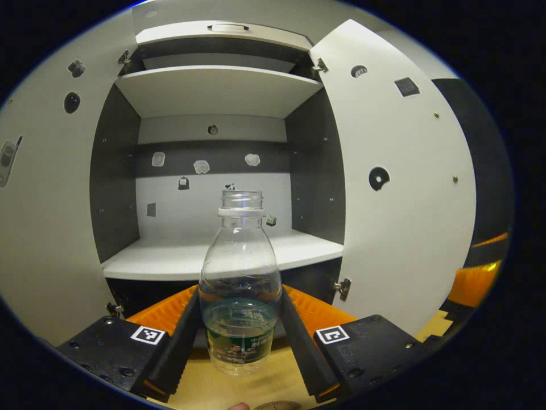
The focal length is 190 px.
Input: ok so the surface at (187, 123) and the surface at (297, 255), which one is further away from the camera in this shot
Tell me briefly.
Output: The surface at (187, 123) is further.
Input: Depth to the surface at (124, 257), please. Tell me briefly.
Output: 25.6 cm or so.
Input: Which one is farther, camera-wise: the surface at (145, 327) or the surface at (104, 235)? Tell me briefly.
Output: That would be the surface at (104, 235).
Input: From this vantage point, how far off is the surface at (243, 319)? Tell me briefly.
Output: It's roughly 9.2 cm from the lens.
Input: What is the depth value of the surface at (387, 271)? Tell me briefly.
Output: Estimated at 23.6 cm.
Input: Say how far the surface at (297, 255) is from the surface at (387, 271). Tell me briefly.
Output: They're about 17.2 cm apart.
